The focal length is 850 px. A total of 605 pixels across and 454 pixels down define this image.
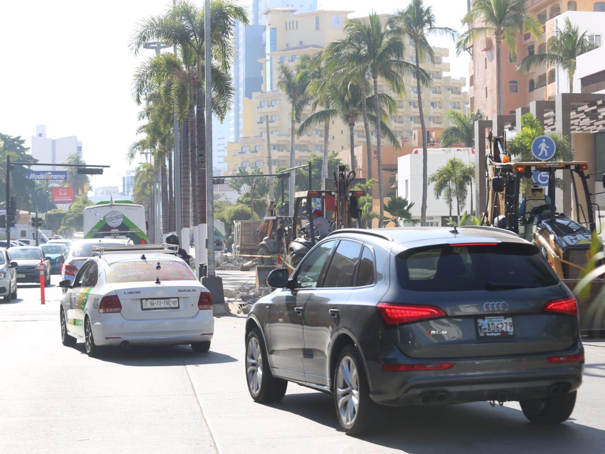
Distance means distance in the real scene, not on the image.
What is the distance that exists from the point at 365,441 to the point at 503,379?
4.11ft

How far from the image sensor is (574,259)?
47.7 ft

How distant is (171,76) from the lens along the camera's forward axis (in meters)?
42.9

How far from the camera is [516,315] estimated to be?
6.33 m

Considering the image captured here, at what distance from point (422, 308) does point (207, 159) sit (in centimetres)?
1901

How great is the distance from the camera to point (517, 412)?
7.90m

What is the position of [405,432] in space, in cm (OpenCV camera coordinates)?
(85, 170, 703)

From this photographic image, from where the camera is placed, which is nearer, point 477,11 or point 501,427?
point 501,427

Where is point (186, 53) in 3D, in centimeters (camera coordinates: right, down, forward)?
(-556, -832, 4066)

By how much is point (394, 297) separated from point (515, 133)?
35589 millimetres

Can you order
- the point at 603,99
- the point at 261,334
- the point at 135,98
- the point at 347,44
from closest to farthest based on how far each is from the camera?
the point at 261,334
the point at 603,99
the point at 135,98
the point at 347,44

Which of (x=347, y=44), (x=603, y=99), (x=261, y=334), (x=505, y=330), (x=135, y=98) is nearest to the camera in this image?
(x=505, y=330)

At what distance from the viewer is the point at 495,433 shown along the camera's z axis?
6.96 meters

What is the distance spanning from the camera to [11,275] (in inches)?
1016

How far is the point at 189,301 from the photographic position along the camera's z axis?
12.4 m

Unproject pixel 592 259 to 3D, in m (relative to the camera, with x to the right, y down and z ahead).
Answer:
(1.22, 0.14, 3.57)

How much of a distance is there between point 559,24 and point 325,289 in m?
72.6

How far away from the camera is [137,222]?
37.4m

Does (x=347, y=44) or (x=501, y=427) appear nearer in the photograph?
(x=501, y=427)

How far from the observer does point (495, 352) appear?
20.4ft

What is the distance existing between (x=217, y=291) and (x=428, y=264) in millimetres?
14351

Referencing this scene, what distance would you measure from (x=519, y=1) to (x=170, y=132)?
2613cm

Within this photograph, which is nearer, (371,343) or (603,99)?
(371,343)
